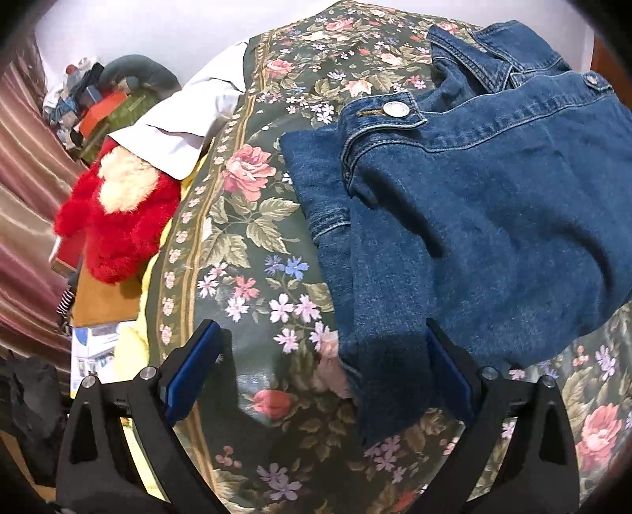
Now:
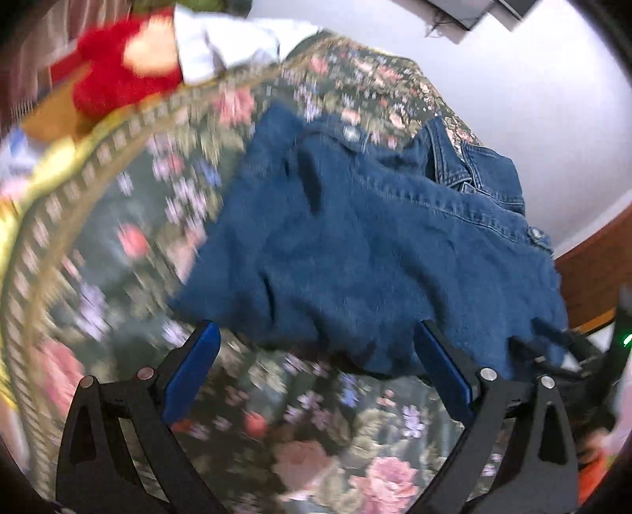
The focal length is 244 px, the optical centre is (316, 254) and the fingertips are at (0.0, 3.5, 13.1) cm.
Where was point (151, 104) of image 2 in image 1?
[167, 234]
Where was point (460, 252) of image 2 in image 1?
[568, 157]
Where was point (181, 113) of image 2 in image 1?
[201, 223]
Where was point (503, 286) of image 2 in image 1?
[612, 161]
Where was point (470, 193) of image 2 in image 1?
[524, 83]
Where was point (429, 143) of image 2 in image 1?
[452, 58]
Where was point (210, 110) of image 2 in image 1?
[225, 193]
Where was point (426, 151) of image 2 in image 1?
[457, 68]
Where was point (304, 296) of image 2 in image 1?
[483, 350]
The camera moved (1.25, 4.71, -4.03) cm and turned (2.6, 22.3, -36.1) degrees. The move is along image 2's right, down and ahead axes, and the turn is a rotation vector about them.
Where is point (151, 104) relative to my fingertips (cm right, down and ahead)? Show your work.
Same point in image 1: (167, 234)
Lens distortion: too large to triangulate
Estimated depth: about 15.8 cm
Right of the camera: about -15.8 cm
Down from the camera: about -14.3 cm
Offset = (right, down, depth) - fingertips = (-15.8, -14.3, 15.8) - (0.0, 3.5, 13.1) = (-15.8, -17.8, 2.7) cm
Is that point where the fingertips would close? no
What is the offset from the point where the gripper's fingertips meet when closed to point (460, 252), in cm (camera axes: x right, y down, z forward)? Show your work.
Same point in image 1: (568, 157)
Lens distortion: too large to triangulate
Estimated depth: about 21.4 cm
Right of the camera: about 14.4 cm
Down from the camera: about -0.2 cm
Offset = (right, down, depth) - fingertips = (14.4, -0.2, 21.4) - (0.0, 3.5, 13.1) = (14.4, -3.7, 8.3) cm
Is that point where the fingertips would close? no
